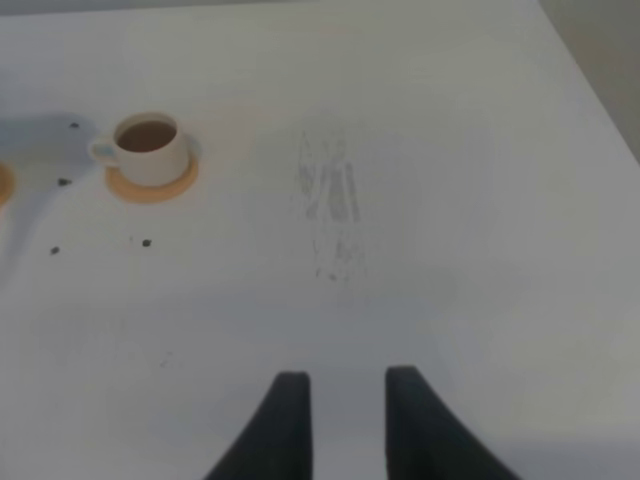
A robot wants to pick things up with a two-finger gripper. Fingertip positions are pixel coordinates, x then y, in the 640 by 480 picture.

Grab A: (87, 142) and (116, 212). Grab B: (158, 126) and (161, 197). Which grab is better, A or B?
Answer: B

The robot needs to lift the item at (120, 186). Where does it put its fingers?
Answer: [[113, 191], [185, 130]]

